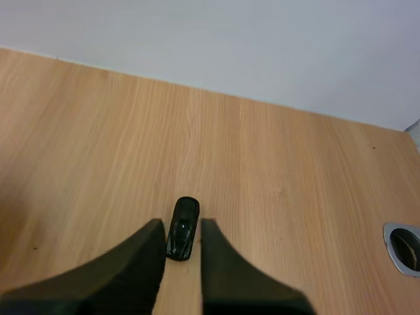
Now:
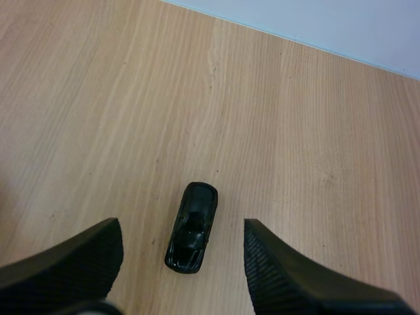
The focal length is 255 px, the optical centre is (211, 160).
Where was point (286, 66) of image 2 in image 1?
[243, 116]
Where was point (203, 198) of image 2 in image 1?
[189, 207]
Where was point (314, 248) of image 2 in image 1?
[274, 240]
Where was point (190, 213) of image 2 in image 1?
[180, 217]
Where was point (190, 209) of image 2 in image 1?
[180, 215]
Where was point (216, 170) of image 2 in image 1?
[198, 190]
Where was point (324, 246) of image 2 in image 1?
[282, 238]
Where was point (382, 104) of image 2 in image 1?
[316, 136]
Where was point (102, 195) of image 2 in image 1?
[117, 211]
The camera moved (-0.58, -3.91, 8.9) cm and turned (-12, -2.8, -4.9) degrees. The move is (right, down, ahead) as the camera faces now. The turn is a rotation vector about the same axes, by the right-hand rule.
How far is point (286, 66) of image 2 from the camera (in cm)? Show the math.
In image 1: (243, 116)
Lens distortion: small
Corrected for the turn = (243, 116) rotated by (12, 2.8, 4.9) degrees = (264, 61)
Shift in x = 264 - 286 = -22 px
Pixels from centre = 264 - 211 = 53 px
Depth = (focal length * move right - pixels from centre * move ahead) / shift = (255 * (-0.58) - 53 * 8.9) / (-22) = (-147.9 - 471.7) / (-22) = -619.6 / (-22) = 28.2 cm
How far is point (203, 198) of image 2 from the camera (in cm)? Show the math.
In image 1: (189, 207)
Lens distortion: small
Corrected for the turn = (189, 207) rotated by (12, 2.8, 4.9) degrees = (200, 152)
Shift in y = 152 - 198 = -46 px
Pixels from centre = 152 - 160 = -8 px
Depth = (focal length * move down - pixels from centre * move ahead) / shift = (255 * (-3.91) - (-8) * 8.9) / (-46) = (-997.05 - (-71.2)) / (-46) = -925.85 / (-46) = 20.1 cm
